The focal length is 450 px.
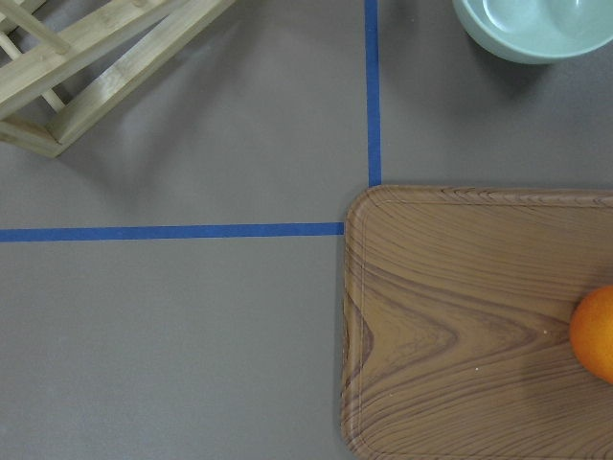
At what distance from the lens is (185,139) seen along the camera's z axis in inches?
13.86

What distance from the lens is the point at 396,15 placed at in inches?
13.81

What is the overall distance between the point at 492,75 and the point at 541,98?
42mm

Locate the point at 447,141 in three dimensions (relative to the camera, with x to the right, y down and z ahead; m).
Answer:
(0.110, -0.072, 0.350)

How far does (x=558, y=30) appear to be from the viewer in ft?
1.12

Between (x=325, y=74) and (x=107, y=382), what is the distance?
297mm

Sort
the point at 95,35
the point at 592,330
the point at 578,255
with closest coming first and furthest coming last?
the point at 95,35 < the point at 592,330 < the point at 578,255

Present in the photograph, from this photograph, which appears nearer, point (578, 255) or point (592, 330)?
point (592, 330)

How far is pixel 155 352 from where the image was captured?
1.149 feet

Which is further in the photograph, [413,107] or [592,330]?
[413,107]

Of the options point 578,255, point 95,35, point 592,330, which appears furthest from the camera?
point 578,255

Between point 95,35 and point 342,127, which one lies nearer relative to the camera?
point 95,35

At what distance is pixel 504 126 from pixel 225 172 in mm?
222

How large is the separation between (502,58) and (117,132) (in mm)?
309

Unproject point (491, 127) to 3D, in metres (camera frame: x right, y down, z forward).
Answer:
(0.145, -0.082, 0.349)

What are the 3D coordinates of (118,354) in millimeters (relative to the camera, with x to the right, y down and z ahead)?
(-149, 96, 351)

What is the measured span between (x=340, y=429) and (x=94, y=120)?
308 mm

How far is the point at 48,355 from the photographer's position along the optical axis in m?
0.35

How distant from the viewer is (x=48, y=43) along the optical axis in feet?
0.85

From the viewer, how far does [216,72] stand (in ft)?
1.16

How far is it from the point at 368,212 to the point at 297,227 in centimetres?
5.7

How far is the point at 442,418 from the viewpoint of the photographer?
33.6 centimetres

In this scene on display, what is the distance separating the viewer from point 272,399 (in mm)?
348
